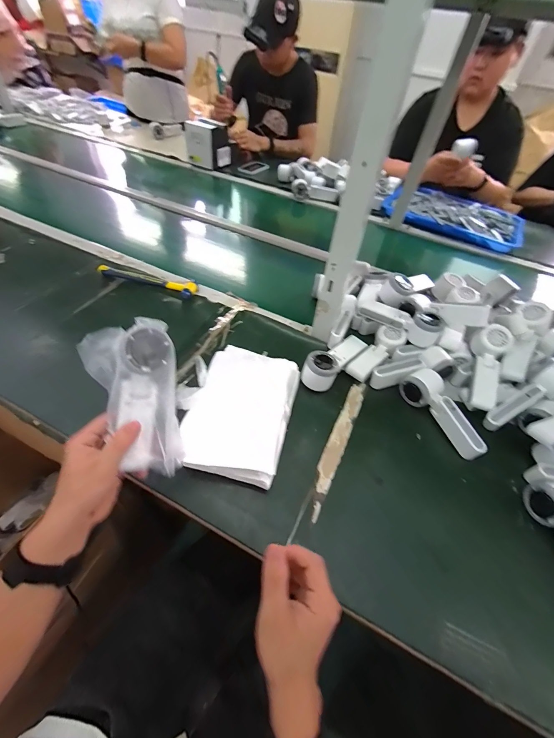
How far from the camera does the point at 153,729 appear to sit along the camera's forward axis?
402mm

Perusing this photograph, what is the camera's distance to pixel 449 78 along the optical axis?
795mm

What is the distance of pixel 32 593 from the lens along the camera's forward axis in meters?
0.346

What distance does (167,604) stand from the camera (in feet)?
1.719

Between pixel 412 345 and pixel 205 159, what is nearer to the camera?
pixel 412 345

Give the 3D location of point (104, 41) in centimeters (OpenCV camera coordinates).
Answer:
(-74.5, -141.8, 131.9)

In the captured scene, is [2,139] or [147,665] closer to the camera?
[147,665]

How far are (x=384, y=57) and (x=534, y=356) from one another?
1.808 feet

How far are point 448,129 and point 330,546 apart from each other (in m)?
1.659

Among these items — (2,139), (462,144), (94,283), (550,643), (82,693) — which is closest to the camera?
(550,643)

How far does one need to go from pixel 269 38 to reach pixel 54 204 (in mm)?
1071

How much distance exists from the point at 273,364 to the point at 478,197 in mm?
1229

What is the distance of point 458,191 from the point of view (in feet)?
3.974

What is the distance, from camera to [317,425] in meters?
0.535

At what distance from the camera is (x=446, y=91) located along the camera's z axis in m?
0.818

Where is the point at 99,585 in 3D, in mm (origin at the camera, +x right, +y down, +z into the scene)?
(-352, 430, 607)

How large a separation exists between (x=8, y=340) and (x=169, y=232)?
176.7cm

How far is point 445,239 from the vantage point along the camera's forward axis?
1.043 metres

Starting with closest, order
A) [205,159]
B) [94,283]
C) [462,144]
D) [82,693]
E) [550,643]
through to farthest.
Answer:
[550,643]
[82,693]
[94,283]
[462,144]
[205,159]

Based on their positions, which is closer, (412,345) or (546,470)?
(546,470)

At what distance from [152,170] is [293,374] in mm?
1598

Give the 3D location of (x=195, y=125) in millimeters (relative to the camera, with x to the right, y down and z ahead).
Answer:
(-328, -979, 1228)

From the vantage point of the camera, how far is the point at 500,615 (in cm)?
38.1
